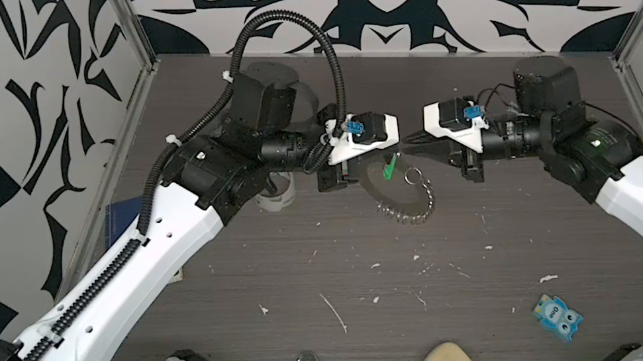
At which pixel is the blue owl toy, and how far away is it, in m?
(552, 313), 0.831 m
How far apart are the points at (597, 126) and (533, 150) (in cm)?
7.8
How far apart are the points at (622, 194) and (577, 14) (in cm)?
78.8
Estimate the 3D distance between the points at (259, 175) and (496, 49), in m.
0.895
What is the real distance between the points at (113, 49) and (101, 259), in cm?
79.7
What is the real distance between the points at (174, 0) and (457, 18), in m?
0.660
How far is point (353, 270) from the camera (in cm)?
89.9
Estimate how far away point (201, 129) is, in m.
0.542
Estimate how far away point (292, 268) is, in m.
0.905
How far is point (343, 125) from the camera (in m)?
0.529
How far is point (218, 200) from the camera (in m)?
0.484
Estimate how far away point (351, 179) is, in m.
0.587
